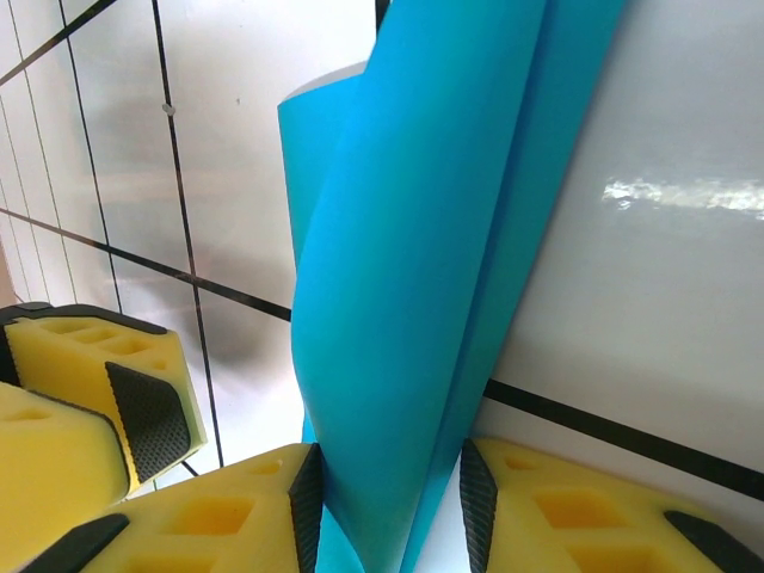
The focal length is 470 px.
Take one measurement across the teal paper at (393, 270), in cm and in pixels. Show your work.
True span ≈ 2.6 cm
Endpoints: (303, 248), (473, 291)
Span in the image = √((473 - 303)² + (291 - 248)²) = 175 px
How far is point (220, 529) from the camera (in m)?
0.070
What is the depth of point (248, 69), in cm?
11.9
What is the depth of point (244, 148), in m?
0.129
